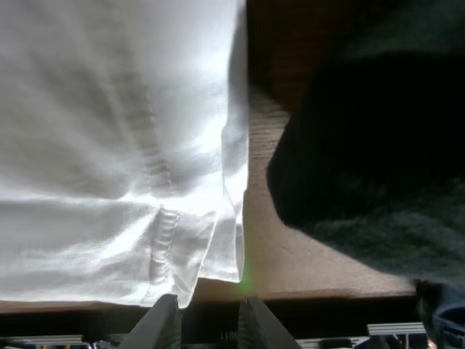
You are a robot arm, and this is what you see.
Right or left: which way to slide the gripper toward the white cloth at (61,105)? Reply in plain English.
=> Relative to the end effector, the white cloth at (61,105) falls on the left.
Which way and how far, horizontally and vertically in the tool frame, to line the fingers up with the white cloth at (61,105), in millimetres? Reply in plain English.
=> To center the white cloth at (61,105) on the tool axis, the gripper moves 37 millimetres to the left and 55 millimetres up.
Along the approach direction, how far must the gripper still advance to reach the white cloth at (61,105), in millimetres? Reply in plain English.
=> The approach depth from the fingertips to the white cloth at (61,105) is about 13 millimetres.
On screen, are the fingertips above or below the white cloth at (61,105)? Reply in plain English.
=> The fingertips appear below the white cloth at (61,105) in the shot.
